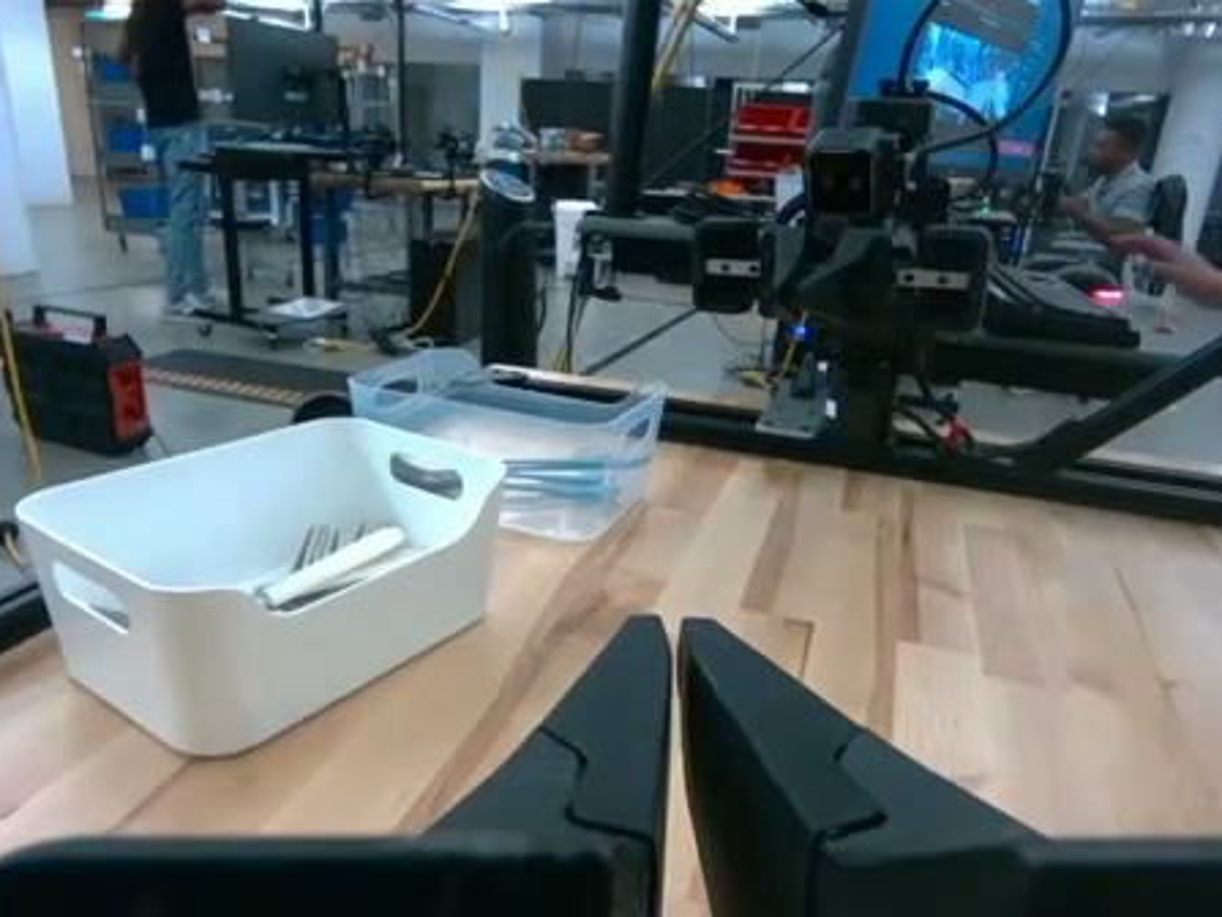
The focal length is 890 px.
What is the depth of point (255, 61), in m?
4.02
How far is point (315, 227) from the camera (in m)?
4.87
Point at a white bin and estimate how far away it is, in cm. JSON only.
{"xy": [159, 536], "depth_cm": 43.8}
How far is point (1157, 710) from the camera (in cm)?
42.5
